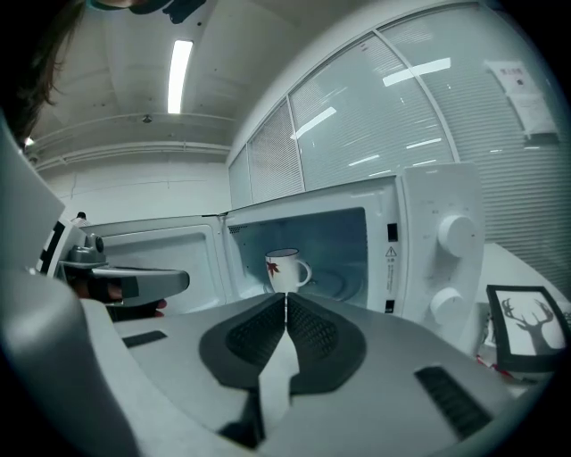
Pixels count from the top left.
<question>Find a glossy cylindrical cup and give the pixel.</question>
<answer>x=283, y=269</answer>
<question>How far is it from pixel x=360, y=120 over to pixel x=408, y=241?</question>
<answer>It comes to 100.4 cm.</answer>
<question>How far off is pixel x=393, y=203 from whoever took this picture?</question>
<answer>Approximately 13.3 cm.</answer>
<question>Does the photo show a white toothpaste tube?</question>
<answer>Nope</answer>
